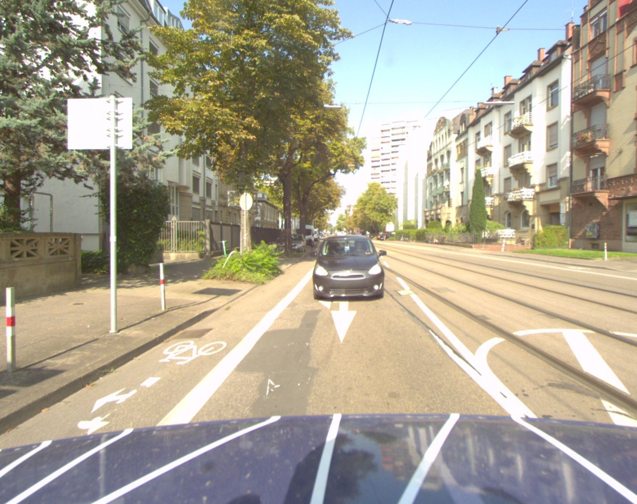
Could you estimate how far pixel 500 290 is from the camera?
9275 millimetres

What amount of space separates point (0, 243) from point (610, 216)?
30.6m

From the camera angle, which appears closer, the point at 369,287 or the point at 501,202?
the point at 369,287

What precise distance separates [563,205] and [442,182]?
1199 inches

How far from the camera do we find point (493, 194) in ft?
126

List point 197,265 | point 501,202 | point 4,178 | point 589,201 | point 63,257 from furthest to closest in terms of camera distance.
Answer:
point 501,202 > point 589,201 > point 197,265 > point 63,257 > point 4,178

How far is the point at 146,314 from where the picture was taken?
7.16 metres

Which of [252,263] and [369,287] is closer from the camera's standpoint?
[369,287]

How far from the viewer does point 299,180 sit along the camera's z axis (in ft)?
107

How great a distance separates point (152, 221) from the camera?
11950 mm

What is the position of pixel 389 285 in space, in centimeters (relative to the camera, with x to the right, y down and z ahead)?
(219, 101, 1050)

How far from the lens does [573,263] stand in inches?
692

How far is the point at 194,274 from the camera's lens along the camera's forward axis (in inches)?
531

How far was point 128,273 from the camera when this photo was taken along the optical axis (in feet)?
39.0

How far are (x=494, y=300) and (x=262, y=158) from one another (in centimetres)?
994

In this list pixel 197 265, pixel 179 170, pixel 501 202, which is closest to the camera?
pixel 197 265

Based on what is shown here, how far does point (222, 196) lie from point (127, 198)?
3336cm

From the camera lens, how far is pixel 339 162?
97.0 ft

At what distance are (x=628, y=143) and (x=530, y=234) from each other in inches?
461

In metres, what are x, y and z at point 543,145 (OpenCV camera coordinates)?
(20.37, -9.55, 29.88)

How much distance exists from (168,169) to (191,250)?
10.7 m

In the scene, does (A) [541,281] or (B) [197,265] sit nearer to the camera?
(A) [541,281]

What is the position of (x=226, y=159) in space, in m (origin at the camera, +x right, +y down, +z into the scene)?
(-6.22, -6.35, 24.17)
